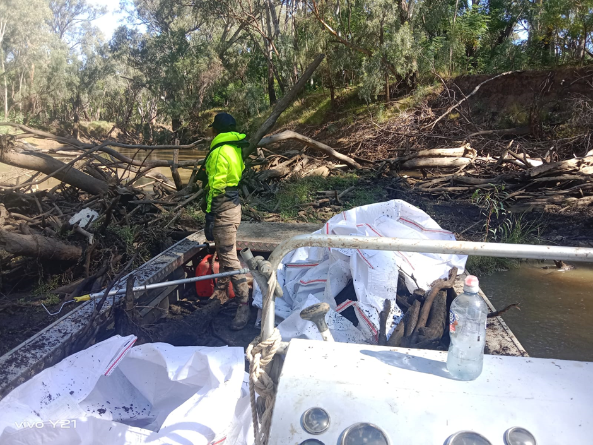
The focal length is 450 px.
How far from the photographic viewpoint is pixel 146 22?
141 feet

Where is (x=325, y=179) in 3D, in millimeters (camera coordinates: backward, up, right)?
(-9297, 894, 598)

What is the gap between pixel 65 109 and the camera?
33.1 m

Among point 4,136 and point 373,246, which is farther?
point 4,136

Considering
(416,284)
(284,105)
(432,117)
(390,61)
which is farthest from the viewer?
(390,61)

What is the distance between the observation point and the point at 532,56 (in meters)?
15.9

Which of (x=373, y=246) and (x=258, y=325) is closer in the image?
(x=373, y=246)

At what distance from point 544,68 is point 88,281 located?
54.0ft

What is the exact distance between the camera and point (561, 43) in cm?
1471

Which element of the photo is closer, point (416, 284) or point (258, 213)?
point (416, 284)

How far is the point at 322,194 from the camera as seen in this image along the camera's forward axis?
27.2 ft

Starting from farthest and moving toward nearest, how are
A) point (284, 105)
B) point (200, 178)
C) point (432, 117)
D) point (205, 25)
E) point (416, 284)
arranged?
point (205, 25) > point (432, 117) > point (284, 105) > point (200, 178) > point (416, 284)

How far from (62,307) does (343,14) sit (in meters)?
15.8

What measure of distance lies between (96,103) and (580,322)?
1671 inches

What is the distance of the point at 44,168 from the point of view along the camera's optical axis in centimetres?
588

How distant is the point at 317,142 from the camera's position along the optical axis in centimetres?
1038

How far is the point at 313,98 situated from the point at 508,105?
8.82 m

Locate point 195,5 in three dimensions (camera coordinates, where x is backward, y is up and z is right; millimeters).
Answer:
(-23219, 11265, -5238)

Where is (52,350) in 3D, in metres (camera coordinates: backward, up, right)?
(-2.94, -0.84, -1.61)

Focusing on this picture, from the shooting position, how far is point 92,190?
641 centimetres

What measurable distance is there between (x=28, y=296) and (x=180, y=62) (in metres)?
26.8

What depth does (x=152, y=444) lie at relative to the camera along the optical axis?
1659 mm

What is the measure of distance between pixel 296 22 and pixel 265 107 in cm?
709
